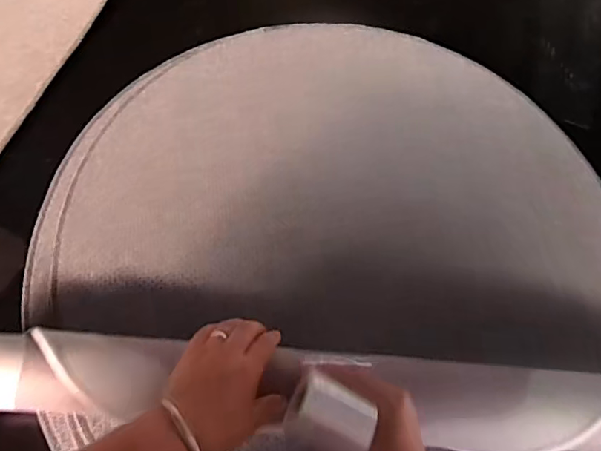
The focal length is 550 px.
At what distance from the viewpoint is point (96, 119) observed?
0.798 meters

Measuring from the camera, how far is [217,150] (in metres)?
0.793

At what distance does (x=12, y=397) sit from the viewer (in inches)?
22.55

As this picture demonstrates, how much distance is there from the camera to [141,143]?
778 millimetres

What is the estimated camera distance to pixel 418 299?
0.754 m

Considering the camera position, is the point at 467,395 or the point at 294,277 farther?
the point at 294,277

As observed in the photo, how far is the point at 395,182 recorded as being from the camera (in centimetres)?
83.2

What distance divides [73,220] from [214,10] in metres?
0.478

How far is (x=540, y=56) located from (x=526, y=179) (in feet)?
0.997

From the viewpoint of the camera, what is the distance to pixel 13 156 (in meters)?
0.772

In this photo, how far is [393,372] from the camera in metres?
0.629

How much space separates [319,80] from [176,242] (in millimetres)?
358

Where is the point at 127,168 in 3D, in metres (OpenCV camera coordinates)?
(-0.246, -0.082, 0.757)

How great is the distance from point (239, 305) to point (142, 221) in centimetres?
17.0

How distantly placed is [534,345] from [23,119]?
2.571 ft

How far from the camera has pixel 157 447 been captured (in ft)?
1.500

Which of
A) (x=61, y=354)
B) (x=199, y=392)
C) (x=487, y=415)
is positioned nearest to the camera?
(x=199, y=392)

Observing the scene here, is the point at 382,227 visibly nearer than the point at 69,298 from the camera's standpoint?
No

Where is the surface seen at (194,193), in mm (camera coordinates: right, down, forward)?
(-148, -45, 749)

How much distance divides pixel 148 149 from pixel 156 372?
336 mm

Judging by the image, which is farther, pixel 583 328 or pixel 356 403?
pixel 583 328

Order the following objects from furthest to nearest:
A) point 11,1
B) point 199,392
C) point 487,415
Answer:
point 11,1
point 487,415
point 199,392

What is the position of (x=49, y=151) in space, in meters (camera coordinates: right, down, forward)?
(-0.372, -0.109, 0.774)
